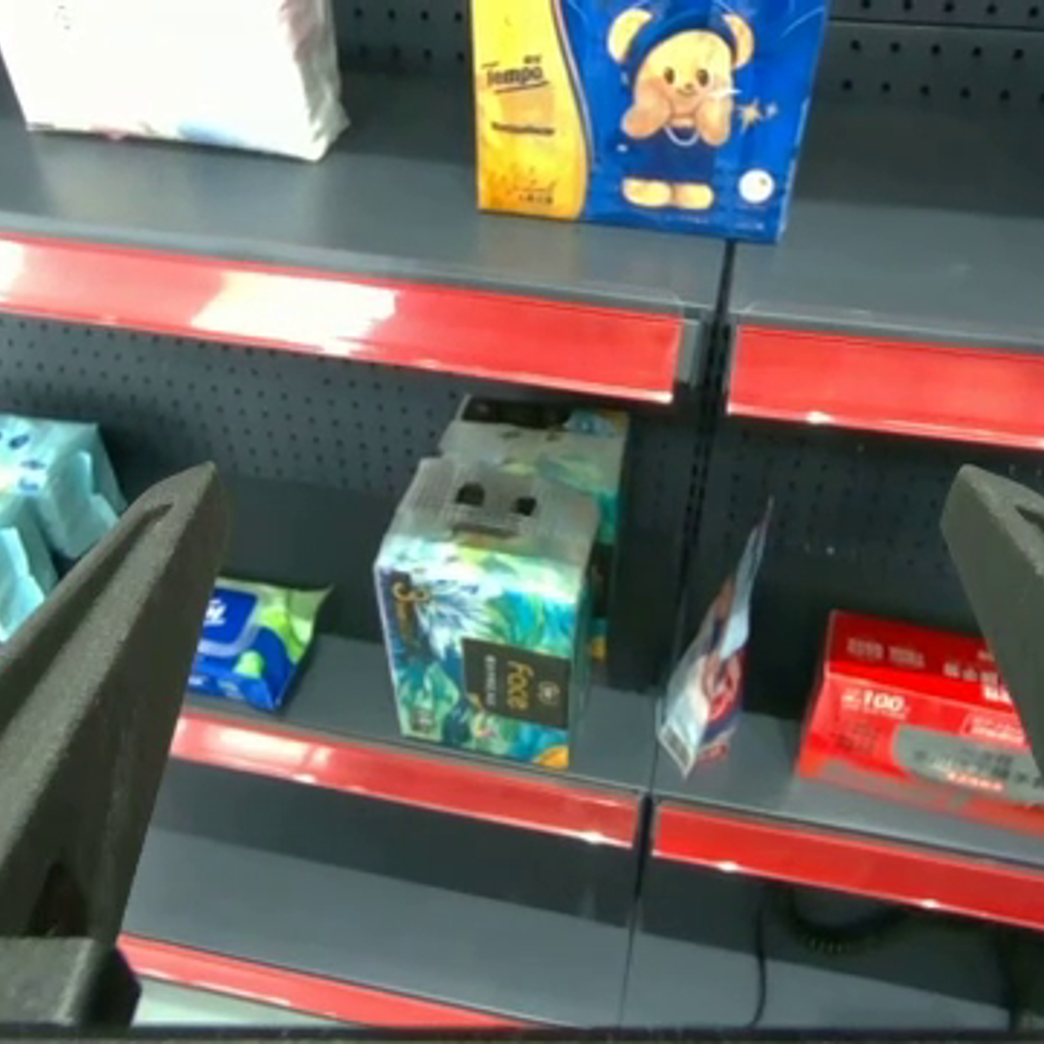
Which way should the wrist camera pan, right or left, to bring the red box @ x=912, y=720 to the middle of the image?

Right.

If the red box @ x=912, y=720 were pushed sideways toward the image's nearest edge, would it go right or left?

Right.

